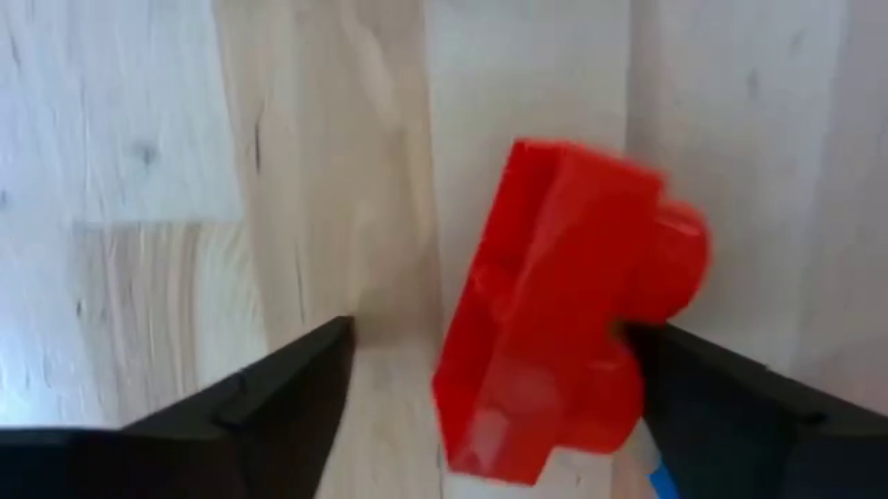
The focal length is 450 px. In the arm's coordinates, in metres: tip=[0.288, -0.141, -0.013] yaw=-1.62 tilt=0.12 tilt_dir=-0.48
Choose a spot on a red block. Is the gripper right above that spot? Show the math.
Red block: at (562, 312)
Going straight down, the gripper lands at: (489, 332)
Offset right in the image ~ 0.008 m
Offset up in the image ~ 0.015 m
Image right, in the arm's axes = (cos(yaw), sin(yaw)) = (cos(-1.62), sin(-1.62)) = (-0.049, -0.999)
Image up, in the arm's axes = (-sin(yaw), cos(yaw)) = (0.999, -0.049)
Move = offset right * image right + offset up * image up = 0.008 * (-0.049, -0.999) + 0.015 * (0.999, -0.049) = (0.015, -0.009) m
Goal = tip + move = (0.288, -0.141) + (0.015, -0.009) = (0.303, -0.150) m
Distance to move = sqrt(0.015**2 + (-0.009)**2) = 0.017 m
Lined up (within 0.02 m)? 0.017 < 0.02, so yes
